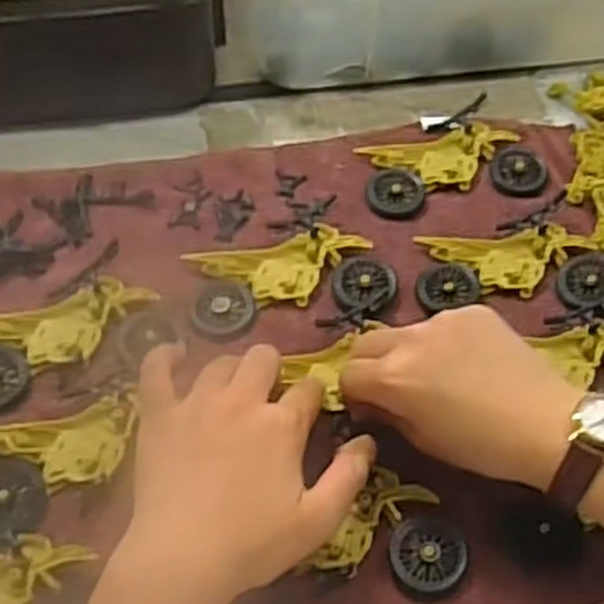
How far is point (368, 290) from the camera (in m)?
0.49
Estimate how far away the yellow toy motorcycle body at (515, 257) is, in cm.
51.2
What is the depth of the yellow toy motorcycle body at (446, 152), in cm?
56.0
